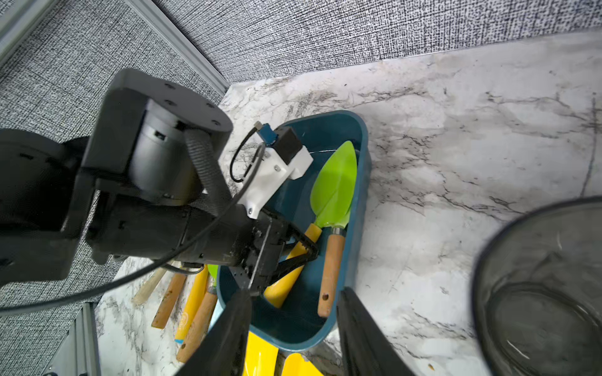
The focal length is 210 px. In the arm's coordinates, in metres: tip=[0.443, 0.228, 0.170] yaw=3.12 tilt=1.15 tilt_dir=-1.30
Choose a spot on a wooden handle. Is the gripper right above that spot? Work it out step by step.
Wooden handle: pixel (335, 246)
Where the gripper would land: (380, 321)
Gap right in the image ≈ -0.029 m
Gap up in the image ≈ 0.067 m
Image right, in the arm's axes = (cos(yaw), sin(yaw)) = (cos(3.12), sin(3.12)) = (-1.000, 0.022)
Image up, in the arm's axes = (-sin(yaw), cos(yaw)) = (-0.022, -1.000)
Move = gap right * image right + gap up * image up = -0.029 * (-1.000, 0.022) + 0.067 * (-0.022, -1.000) = (0.028, -0.068) m
Target = tip + move = (0.443, 0.228) + (0.028, -0.068) = (0.471, 0.160) m
Distance to move = sqrt(0.028^2 + (-0.068)^2) = 0.074 m
Lined up (within 0.02 m)? 0.074 >= 0.02, so no
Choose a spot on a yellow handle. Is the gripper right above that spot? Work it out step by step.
Yellow handle: pixel (277, 293)
Where the gripper would land: (380, 321)
Gap right in the image ≈ -0.109 m
Gap up in the image ≈ 0.028 m
Image right, in the arm's axes = (cos(yaw), sin(yaw)) = (cos(3.12), sin(3.12)) = (-1.000, 0.022)
Image up, in the arm's axes = (-sin(yaw), cos(yaw)) = (-0.022, -1.000)
Move = gap right * image right + gap up * image up = -0.109 * (-1.000, 0.022) + 0.028 * (-0.022, -1.000) = (0.108, -0.030) m
Target = tip + move = (0.443, 0.228) + (0.108, -0.030) = (0.551, 0.198) m
Distance to move = sqrt(0.108^2 + (-0.030)^2) = 0.112 m
Lined up (within 0.02 m)? 0.112 >= 0.02, so no
